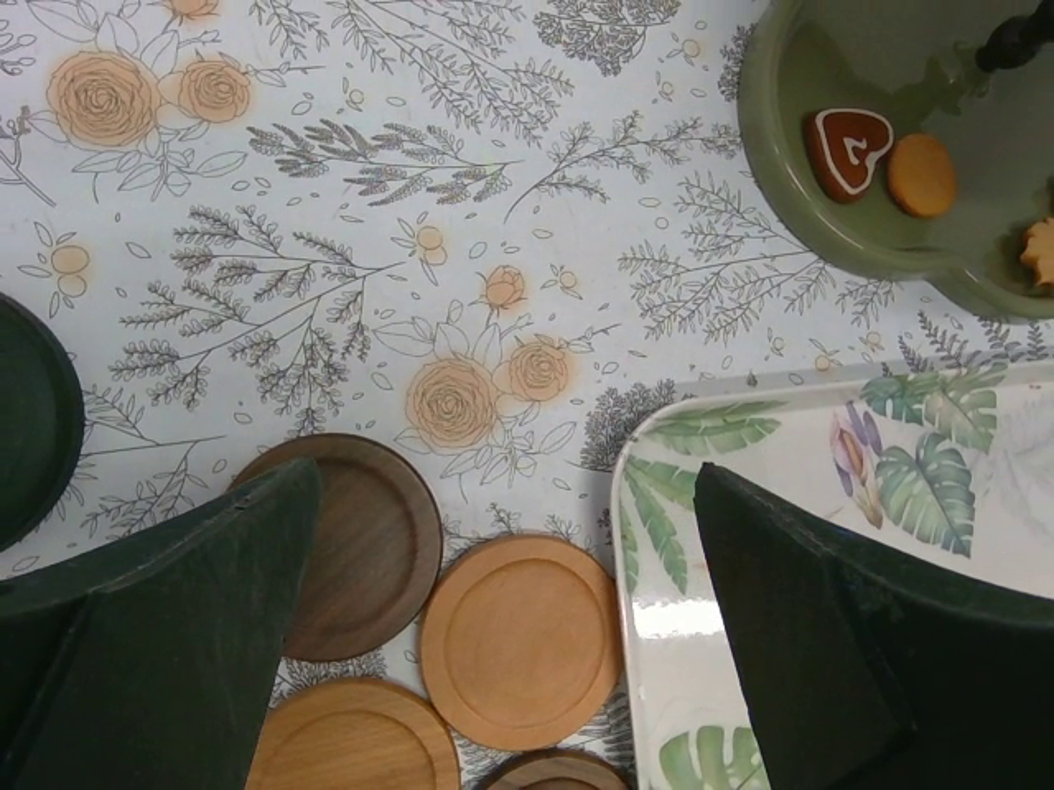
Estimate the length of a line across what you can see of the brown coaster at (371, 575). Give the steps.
Physical span ≈ 8.7 cm
Opposite edges: (316, 436), (380, 644)
Span in the image = √((380 - 316)² + (644 - 436)²) = 218 px
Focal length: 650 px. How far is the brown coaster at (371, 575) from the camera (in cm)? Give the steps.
Depth = focal length · physical span / span in the image = 650 · 8.7 / 218 = 25.9 cm
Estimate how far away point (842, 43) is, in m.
0.33
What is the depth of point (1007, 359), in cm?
34.6
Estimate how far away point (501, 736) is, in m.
0.27
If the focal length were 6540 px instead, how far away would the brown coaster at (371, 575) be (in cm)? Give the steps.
Depth = focal length · physical span / span in the image = 6540 · 8.7 / 218 = 261.0 cm
